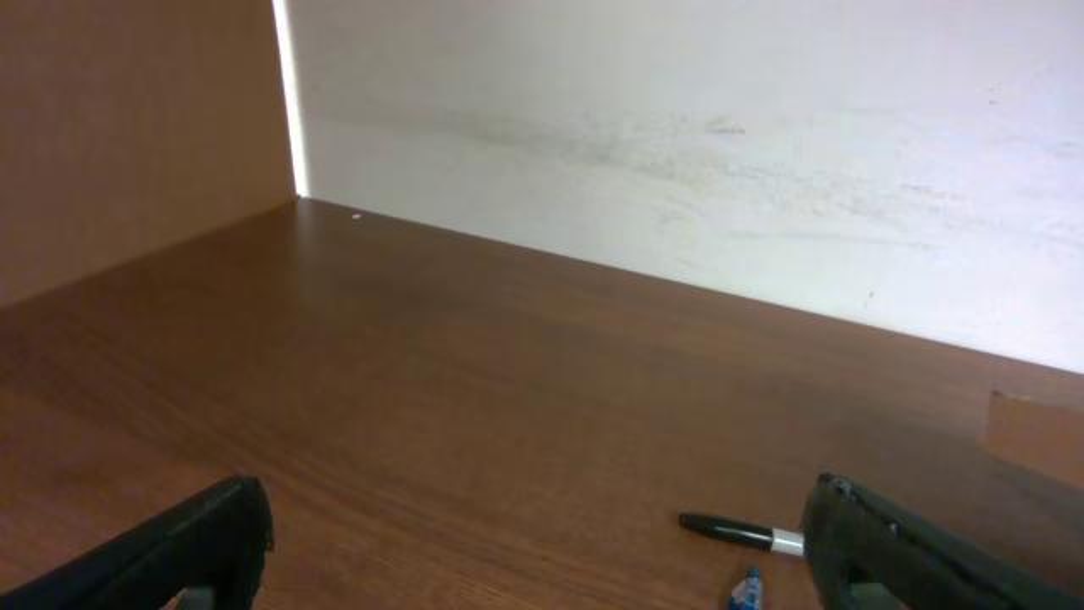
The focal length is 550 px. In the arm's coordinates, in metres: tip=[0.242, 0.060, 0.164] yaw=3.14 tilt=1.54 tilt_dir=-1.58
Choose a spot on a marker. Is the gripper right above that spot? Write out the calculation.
Marker: pixel (769, 539)
Where the gripper would land: below the image
Gap right in the image ≈ 0.147 m
Gap up in the image ≈ 0.141 m
Image right, in the arm's axes = (cos(yaw), sin(yaw)) = (cos(3.14), sin(3.14)) = (-1.000, 0.002)
Image up, in the arm's axes = (-sin(yaw), cos(yaw)) = (-0.002, -1.000)
Move = gap right × image right + gap up × image up = 0.147 × (-1.000, 0.002) + 0.141 × (-0.002, -1.000) = (-0.147, -0.141) m
Goal = tip + move = (0.242, 0.060) + (-0.147, -0.141) = (0.095, -0.081) m
Distance to move = √((-0.147)² + (-0.141)²) = 0.204 m
Lined up (within 0.02 m)? 0.204 ≥ 0.02, so no
